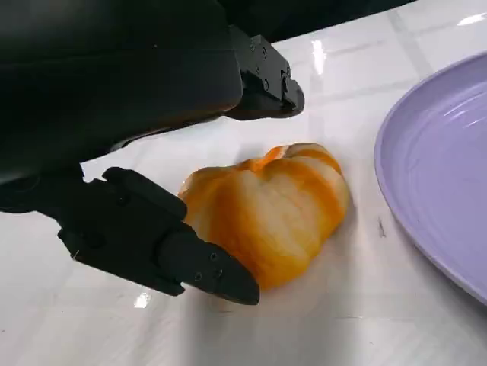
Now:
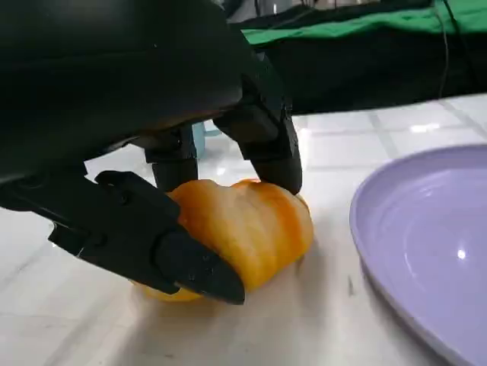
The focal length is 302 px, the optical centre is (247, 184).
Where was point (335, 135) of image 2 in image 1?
[352, 51]
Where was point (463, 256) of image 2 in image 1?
out of view
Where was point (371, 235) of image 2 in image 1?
[398, 175]
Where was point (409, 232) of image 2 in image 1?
[438, 162]
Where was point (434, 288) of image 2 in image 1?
[465, 222]
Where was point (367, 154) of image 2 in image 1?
[390, 70]
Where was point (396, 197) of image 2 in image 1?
[424, 124]
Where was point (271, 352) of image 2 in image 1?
[310, 302]
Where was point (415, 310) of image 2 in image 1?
[445, 248]
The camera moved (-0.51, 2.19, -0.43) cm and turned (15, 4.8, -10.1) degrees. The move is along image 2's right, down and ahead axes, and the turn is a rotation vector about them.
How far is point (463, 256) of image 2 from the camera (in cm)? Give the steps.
Match in image 1: out of view, so can't triangulate
Depth ≈ 15.7 cm
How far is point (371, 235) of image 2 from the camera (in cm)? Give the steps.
Match in image 1: (398, 175)
Lens distortion: small
Without the rotation = (398, 175) rotated by (-15, -4.8, 10.1) degrees = (365, 279)
Parallax in y = 279 - 235 = 44 px
Pixels from centre = 279 - 184 = 95 px
Depth = (focal length × move down - pixels from centre × move ahead) / parallax = (302 × 2.19 - 95 × (-0.43)) / 44 = (661.38 - (-40.85)) / 44 = 702.23 / 44 = 16.0 cm
